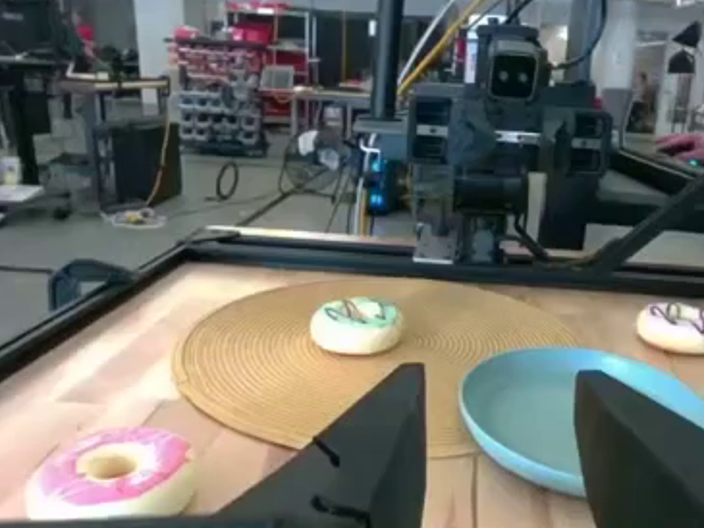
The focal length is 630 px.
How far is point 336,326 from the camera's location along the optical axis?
546 mm

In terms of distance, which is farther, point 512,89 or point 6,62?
point 6,62

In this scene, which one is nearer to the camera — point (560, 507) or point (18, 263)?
point (560, 507)

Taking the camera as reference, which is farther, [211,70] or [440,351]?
[211,70]

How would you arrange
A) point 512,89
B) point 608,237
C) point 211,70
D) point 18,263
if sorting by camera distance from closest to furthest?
point 512,89, point 608,237, point 18,263, point 211,70

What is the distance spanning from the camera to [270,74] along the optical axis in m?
4.501

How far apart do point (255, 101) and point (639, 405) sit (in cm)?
471.5

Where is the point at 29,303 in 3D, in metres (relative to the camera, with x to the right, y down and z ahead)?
(-1.243, 0.159, 2.663)

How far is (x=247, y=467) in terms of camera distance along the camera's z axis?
397mm

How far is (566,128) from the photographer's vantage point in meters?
0.556

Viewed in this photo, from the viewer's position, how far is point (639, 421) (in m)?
0.079

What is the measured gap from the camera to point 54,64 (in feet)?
12.758

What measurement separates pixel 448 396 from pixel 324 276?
31.3 cm

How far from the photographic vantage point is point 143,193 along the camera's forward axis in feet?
13.060

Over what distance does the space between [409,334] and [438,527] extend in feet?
0.877

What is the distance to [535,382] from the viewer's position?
0.470 metres

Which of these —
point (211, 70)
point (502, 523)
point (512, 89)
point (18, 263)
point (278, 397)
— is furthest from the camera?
point (211, 70)

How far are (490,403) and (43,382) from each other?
0.341m

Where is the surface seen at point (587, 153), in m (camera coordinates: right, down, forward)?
(0.221, -0.105, 0.563)

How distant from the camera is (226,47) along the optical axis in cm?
449.6

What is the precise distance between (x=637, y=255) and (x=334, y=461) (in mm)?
822

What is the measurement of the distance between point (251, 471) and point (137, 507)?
0.081 m

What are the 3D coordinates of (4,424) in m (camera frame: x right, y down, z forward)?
(-0.229, 0.109, 0.454)
